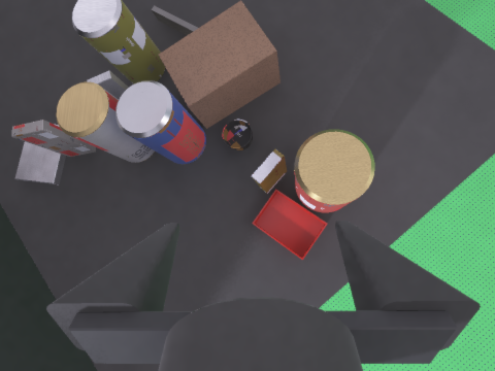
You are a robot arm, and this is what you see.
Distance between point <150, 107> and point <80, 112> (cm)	8.2
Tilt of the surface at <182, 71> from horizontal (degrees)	0
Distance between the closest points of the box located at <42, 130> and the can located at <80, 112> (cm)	4.1
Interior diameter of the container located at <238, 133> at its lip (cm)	3.9
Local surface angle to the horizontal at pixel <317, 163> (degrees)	0
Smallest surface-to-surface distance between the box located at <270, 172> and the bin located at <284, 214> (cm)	0.7
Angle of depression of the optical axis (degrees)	76
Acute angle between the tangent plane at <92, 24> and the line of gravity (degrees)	90
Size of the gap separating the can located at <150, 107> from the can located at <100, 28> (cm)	8.0
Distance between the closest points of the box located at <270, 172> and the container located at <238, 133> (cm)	4.9
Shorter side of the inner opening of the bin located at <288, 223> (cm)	5.1
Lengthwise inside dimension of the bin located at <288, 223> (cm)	7.4
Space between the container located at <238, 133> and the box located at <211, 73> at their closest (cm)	1.9
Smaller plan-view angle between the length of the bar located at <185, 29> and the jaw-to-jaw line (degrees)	35
